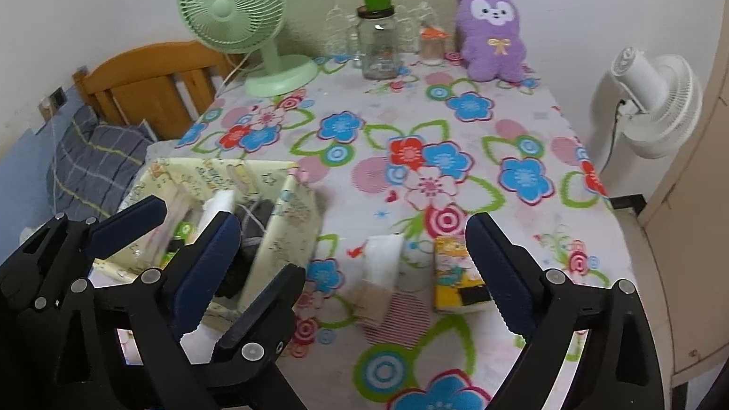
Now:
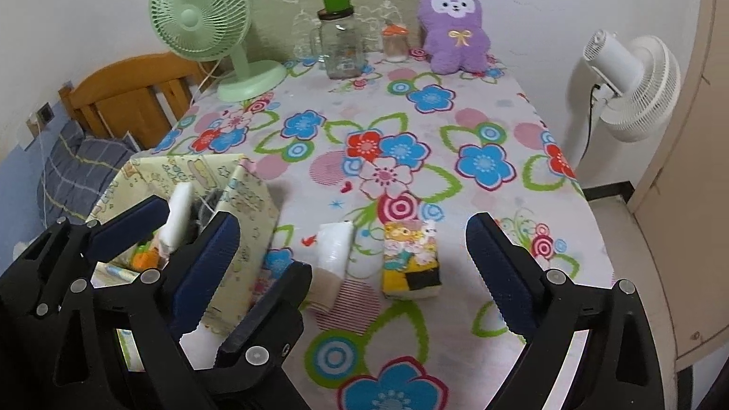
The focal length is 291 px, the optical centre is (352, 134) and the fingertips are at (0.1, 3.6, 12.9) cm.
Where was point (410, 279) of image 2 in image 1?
[463, 295]
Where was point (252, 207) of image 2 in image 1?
[302, 219]
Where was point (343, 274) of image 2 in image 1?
[393, 288]
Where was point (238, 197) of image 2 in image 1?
[290, 209]
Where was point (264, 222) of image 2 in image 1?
[311, 232]
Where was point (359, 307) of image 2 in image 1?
[409, 321]
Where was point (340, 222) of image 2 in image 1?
[389, 234]
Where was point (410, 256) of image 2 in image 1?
[462, 271]
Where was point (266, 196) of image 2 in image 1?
[313, 206]
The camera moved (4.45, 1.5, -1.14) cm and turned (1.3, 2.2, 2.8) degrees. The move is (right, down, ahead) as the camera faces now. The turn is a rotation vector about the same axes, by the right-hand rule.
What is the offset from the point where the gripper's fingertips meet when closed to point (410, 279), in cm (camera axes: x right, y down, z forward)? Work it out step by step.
In image 1: (463, 295)
Lens distortion: too large to triangulate
Estimated depth ≈ 22.0 cm
Right of the camera ≈ 4.9 cm
Down from the camera ≈ 12.2 cm
Offset = (right, down, depth) − fingertips = (4.9, 12.2, 22.0) − (0.1, 3.6, 12.9) = (4.8, 8.6, 9.1) cm
Between the fingers? no
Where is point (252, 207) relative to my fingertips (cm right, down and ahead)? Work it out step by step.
In image 1: (302, 219)
Lens distortion: too large to triangulate
Estimated depth ≈ 26.4 cm
Right of the camera ≈ -9.7 cm
Down from the camera ≈ 7.1 cm
Offset = (right, down, depth) − fingertips = (-9.7, 7.1, 26.4) − (0.1, 3.6, 12.9) = (-9.8, 3.5, 13.5) cm
Between the fingers? no
